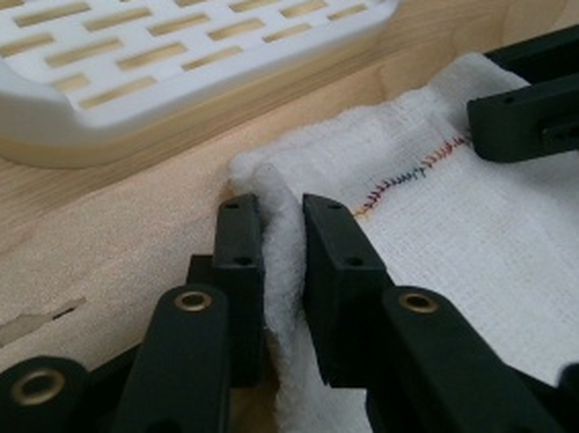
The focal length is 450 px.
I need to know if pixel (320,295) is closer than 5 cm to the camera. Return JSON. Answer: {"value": false}
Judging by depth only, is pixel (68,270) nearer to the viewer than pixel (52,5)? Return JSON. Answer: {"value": true}
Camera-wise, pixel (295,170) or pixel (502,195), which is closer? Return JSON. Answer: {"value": "pixel (295,170)"}
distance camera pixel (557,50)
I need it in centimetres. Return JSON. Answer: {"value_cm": 14.9}
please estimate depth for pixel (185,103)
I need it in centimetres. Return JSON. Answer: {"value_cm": 11.6}
